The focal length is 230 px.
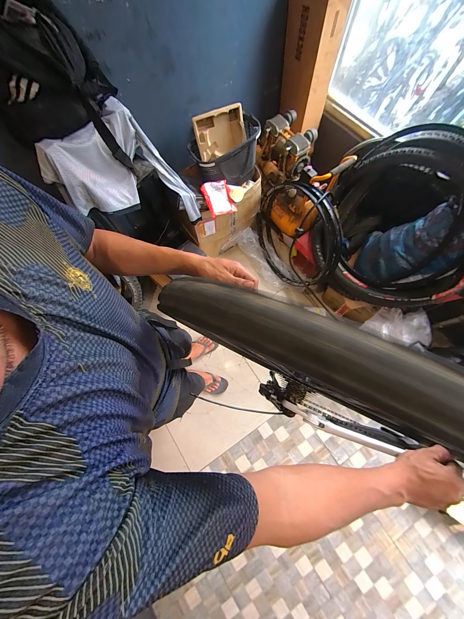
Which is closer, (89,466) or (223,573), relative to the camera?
(89,466)

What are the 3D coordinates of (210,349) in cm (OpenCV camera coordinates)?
(-13.4, 25.3, 142.7)

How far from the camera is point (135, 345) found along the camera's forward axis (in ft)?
1.056

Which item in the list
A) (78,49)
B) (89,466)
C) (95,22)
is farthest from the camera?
(95,22)

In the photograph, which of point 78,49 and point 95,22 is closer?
point 78,49

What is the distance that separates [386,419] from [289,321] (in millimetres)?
586

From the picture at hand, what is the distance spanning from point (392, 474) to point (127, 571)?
0.418 meters

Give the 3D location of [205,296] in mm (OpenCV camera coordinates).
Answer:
(-30, -15, 261)

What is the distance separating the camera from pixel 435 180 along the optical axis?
1014 millimetres

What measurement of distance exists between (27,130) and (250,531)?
113.4 centimetres

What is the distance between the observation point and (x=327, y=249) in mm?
1234

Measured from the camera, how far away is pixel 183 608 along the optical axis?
1.102 meters

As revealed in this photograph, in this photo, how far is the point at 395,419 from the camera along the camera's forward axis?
578 millimetres

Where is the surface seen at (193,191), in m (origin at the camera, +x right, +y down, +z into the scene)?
(-0.184, -0.561, 1.078)

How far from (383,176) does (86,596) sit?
1502 millimetres

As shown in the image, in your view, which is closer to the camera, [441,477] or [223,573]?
[441,477]

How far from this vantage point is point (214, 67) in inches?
40.80

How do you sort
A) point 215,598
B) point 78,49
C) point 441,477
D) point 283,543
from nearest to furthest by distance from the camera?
point 283,543
point 441,477
point 78,49
point 215,598

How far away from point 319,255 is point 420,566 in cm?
163.0

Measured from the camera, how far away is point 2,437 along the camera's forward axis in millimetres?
143

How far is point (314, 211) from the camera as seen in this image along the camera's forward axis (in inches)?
51.43

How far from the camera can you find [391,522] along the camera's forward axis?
1.152 metres

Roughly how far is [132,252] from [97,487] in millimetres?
381
